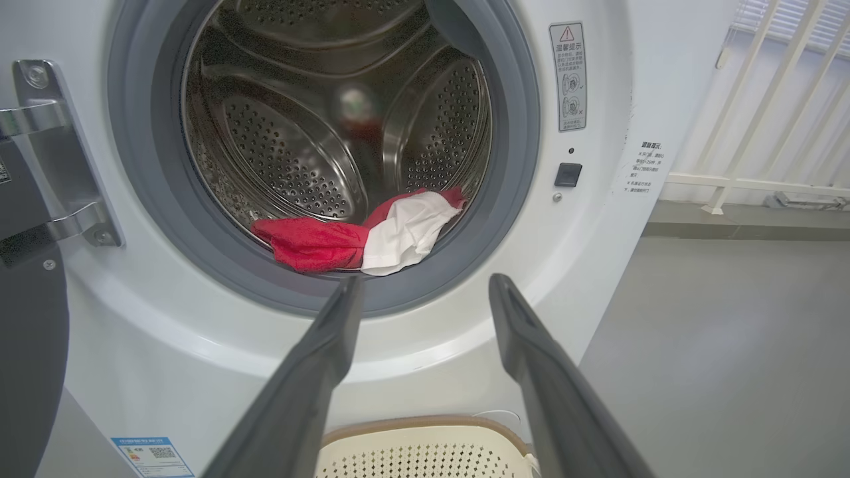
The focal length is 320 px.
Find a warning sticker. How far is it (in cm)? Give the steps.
Pixel: (565, 32)
Opposite edges: (565, 23), (575, 128)
Apparent size = sqrt((575 - 565)^2 + (128 - 23)^2) = 105 px
Actual size ≈ 7.9 cm
Distance from the camera = focal length * actual size / apparent size = 320 * 7.9 / 105 = 24.1 cm
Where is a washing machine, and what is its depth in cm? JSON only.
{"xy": [210, 115], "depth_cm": 53.9}
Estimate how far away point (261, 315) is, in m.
0.323
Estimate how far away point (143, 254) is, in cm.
27.1
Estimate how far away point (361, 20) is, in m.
0.492
